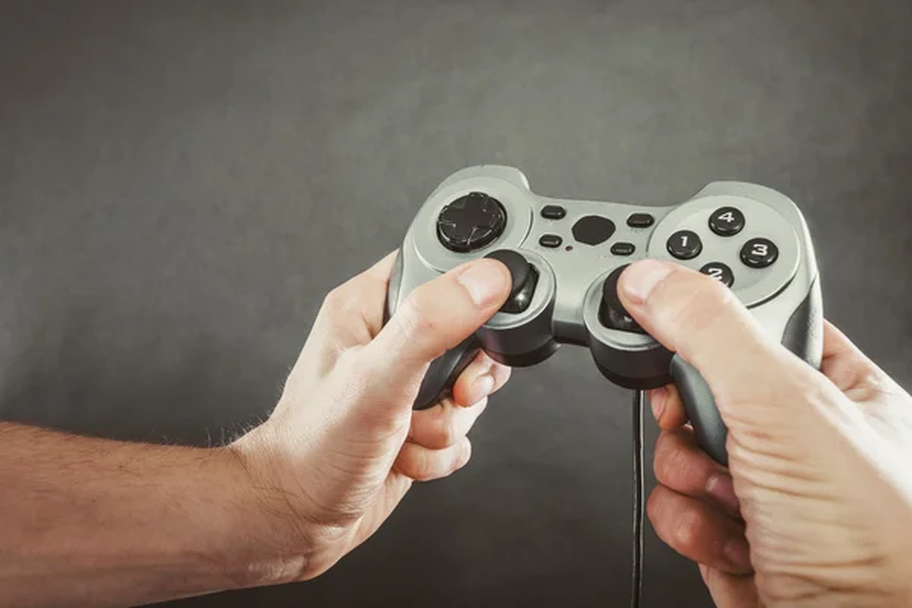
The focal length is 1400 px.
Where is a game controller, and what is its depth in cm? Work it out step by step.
Position in the image: (593, 266)
Opposite edges: (395, 263), (818, 291)
Size in the image = sqrt((818 - 395)^2 + (291 - 263)^2) = 424 px
Actual size: about 15.3 cm
Depth = focal length * actual size / size in the image = 1400 * 15.3 / 424 = 50.5 cm
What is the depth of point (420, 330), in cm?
48.0
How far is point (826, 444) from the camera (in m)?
0.445
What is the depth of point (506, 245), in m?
0.520
